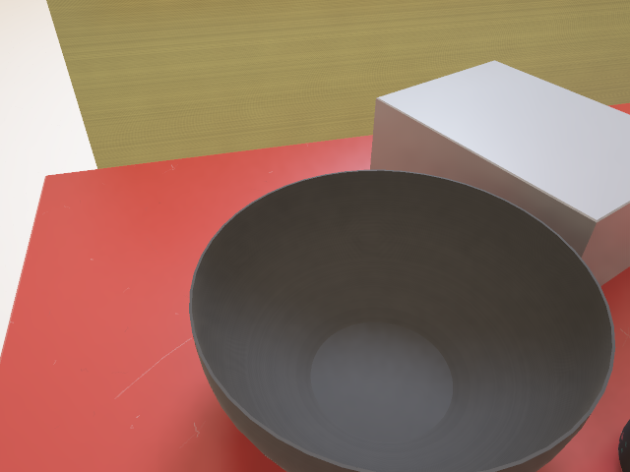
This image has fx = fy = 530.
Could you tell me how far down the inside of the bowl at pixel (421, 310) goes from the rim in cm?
Approximately 7.1 cm.
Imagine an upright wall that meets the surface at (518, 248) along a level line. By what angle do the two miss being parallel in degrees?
Approximately 13 deg.
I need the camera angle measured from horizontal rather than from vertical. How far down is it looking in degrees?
Approximately 40 deg.
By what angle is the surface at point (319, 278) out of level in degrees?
Approximately 37 deg.
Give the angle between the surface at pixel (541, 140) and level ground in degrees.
Approximately 0 deg.
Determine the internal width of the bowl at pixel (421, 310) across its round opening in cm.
Approximately 17.7 cm.
